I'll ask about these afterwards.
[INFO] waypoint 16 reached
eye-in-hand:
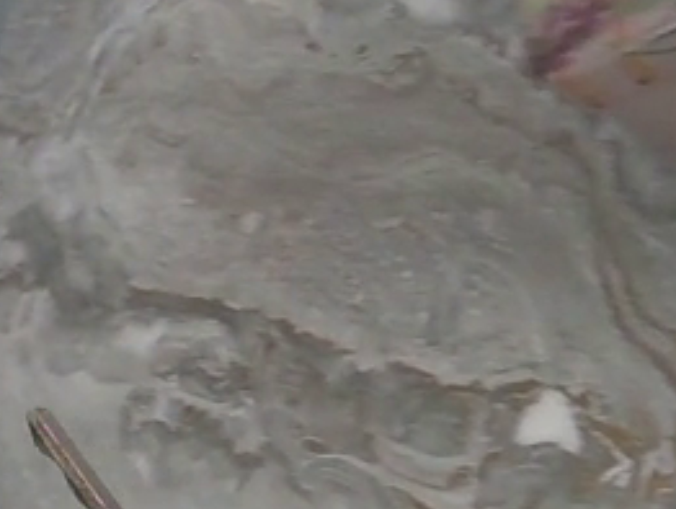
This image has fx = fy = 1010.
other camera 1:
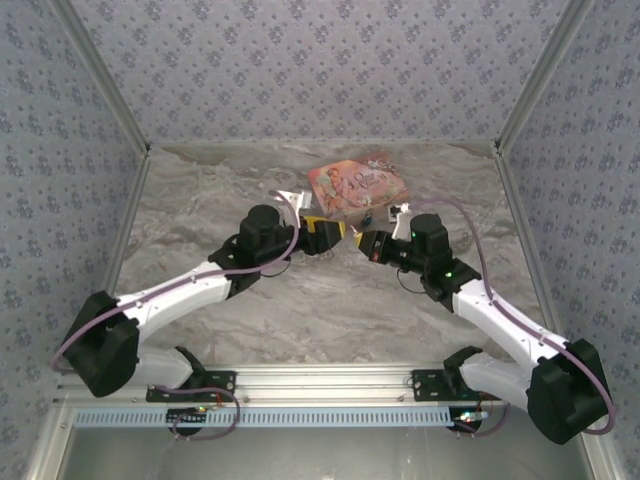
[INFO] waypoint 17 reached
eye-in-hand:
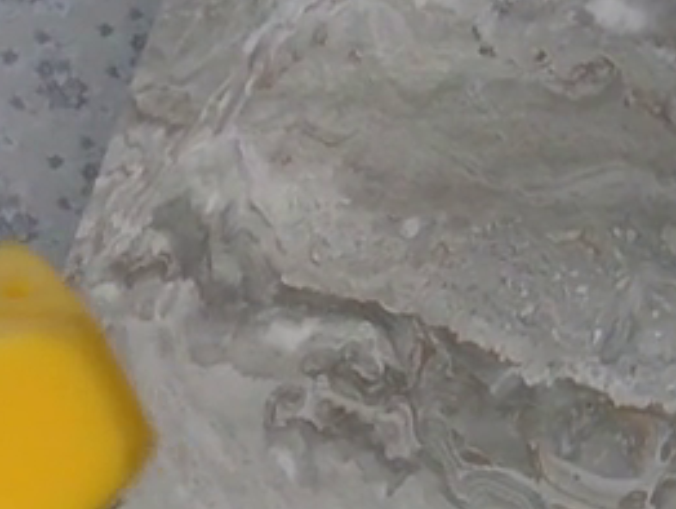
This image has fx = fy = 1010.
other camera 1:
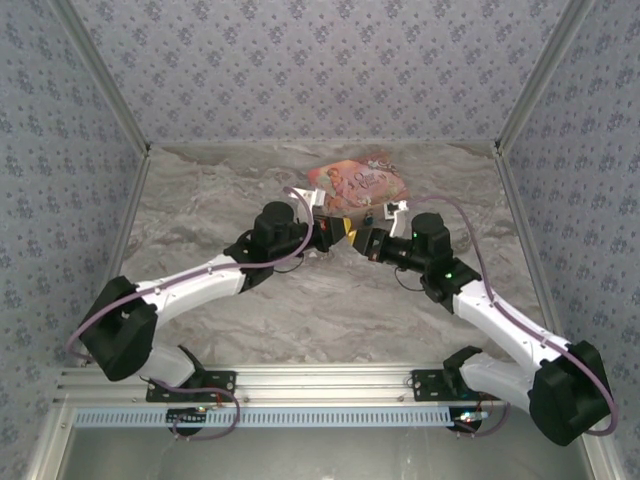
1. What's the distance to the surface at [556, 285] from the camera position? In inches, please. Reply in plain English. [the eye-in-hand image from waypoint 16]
It's about 12.4 inches away.
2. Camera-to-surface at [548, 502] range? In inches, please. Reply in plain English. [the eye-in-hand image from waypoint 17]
Roughly 13.1 inches from the viewpoint.
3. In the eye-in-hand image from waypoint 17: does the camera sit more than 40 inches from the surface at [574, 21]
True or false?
false
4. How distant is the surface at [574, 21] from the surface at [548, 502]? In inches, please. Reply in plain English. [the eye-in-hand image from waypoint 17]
7.5 inches
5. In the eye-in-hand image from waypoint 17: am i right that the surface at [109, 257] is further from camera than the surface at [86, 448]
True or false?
true
